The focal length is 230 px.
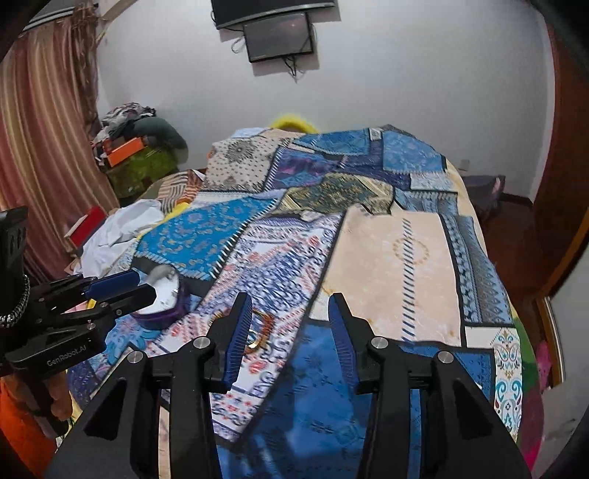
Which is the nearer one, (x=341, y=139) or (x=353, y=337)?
(x=353, y=337)

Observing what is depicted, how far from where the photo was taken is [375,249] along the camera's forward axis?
0.937 feet

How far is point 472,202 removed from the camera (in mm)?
1056

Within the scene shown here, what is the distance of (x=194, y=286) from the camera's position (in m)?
0.317

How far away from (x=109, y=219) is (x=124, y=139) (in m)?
0.827

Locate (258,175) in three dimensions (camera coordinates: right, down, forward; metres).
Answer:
(-0.083, -0.198, 0.631)

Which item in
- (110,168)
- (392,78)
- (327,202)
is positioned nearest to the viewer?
(327,202)

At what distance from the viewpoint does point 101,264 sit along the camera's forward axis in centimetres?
62.3

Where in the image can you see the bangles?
(262, 332)

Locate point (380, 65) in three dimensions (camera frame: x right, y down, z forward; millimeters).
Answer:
(550, -1049, 941)

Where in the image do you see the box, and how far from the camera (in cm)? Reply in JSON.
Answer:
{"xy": [166, 295], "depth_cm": 28.0}

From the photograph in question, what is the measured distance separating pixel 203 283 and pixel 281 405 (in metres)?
0.225

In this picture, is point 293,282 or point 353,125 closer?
point 293,282

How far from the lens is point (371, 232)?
311 mm

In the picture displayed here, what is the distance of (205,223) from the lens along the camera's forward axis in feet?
1.382

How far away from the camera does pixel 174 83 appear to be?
4.055 feet

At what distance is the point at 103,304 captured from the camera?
12.6 cm

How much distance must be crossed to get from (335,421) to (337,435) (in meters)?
0.012

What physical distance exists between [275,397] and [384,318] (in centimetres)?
12.8
